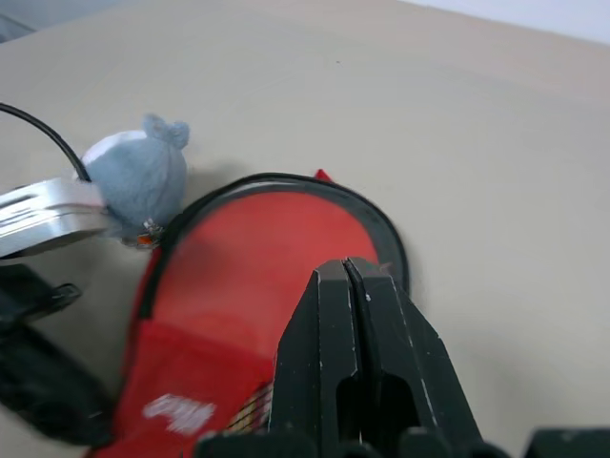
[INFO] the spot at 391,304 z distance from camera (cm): 7.2
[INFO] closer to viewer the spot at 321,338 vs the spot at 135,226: spot at 321,338
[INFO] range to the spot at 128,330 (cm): 22.8
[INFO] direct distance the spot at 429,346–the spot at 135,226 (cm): 22.2
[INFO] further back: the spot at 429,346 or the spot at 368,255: spot at 368,255
